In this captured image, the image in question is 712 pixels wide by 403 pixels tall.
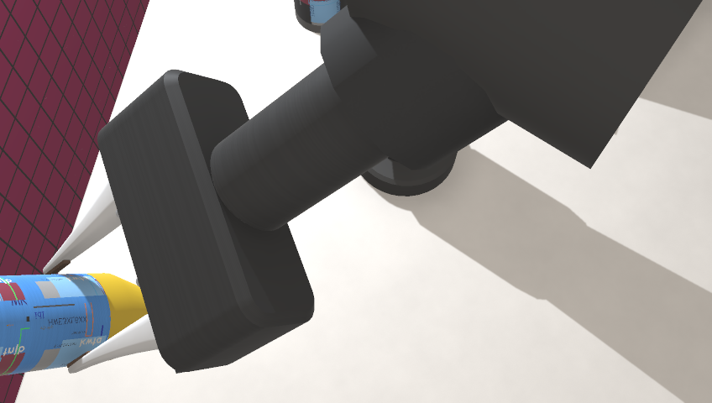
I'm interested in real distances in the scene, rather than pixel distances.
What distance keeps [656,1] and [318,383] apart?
2.000 ft

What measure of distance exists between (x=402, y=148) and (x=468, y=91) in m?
0.032

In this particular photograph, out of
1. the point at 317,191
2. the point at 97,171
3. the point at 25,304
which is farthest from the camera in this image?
the point at 97,171

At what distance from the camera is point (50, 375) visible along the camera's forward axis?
0.758 meters

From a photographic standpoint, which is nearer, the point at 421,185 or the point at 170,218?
the point at 170,218

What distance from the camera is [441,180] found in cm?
83.4

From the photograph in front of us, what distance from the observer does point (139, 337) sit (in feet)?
1.148

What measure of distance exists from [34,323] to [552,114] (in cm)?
26.2

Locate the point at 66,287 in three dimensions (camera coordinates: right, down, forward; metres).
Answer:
(-0.146, 0.043, 0.386)

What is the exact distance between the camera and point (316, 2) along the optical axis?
0.870 meters

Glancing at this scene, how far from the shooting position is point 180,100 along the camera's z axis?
1.066ft

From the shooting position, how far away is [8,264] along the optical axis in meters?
1.134

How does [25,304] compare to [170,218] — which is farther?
[25,304]

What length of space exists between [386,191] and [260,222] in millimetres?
524

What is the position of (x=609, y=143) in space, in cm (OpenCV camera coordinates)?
(28.8, -6.6, 86.7)

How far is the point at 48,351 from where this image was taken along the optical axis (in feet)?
1.218

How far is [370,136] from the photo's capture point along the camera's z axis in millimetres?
264

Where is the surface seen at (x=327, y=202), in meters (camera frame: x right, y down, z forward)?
(-0.032, 0.001, 0.835)

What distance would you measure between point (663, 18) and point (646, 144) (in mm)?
705

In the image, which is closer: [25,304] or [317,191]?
[317,191]

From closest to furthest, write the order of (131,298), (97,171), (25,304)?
(25,304), (131,298), (97,171)

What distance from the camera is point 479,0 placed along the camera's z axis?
0.225 metres

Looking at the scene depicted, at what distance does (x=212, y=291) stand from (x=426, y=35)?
0.438 ft
